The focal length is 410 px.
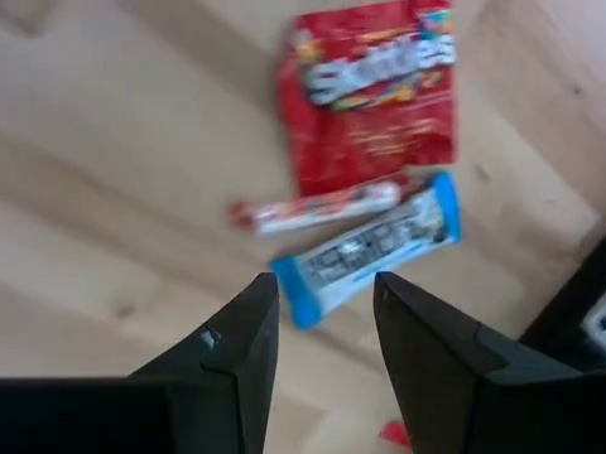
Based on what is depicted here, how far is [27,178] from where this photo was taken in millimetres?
150

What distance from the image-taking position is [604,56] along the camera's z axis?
0.639 ft

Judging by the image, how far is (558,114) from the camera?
0.199m

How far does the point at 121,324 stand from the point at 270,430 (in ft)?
0.332

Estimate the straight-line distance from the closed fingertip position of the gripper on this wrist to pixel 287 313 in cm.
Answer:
9.4

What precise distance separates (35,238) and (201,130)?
77 mm

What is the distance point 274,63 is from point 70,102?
0.076 meters

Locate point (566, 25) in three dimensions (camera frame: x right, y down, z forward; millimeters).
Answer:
(119, -91, 184)

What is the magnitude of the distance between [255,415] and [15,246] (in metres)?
0.136

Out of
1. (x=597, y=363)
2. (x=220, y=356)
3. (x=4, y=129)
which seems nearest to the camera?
(x=220, y=356)

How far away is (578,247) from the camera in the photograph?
0.233 m

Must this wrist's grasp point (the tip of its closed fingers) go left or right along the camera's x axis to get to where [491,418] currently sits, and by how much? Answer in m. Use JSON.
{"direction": "right", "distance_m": 0.017}

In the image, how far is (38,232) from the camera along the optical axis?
0.517ft

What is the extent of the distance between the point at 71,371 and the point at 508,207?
223 mm

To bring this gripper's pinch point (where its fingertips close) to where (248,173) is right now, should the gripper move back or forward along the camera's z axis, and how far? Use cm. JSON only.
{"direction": "forward", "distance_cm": 6.1}

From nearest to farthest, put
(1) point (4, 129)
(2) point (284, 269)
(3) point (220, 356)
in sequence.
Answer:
(3) point (220, 356), (1) point (4, 129), (2) point (284, 269)

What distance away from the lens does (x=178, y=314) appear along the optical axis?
0.185 meters

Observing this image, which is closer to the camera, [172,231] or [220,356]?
[220,356]

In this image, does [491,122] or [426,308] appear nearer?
[426,308]

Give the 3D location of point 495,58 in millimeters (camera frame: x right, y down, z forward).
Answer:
(85, -75, 181)

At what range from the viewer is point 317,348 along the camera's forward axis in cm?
21.1

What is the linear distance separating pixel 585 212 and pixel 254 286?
21.2 cm

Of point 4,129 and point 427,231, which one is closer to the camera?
point 4,129

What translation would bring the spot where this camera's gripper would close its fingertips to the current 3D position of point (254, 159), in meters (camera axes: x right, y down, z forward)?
(-0.029, -0.046, 0.060)

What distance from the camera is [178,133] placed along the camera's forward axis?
15.8 centimetres

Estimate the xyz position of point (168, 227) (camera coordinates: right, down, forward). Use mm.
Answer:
(-56, 0, 170)

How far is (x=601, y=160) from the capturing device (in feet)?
0.708
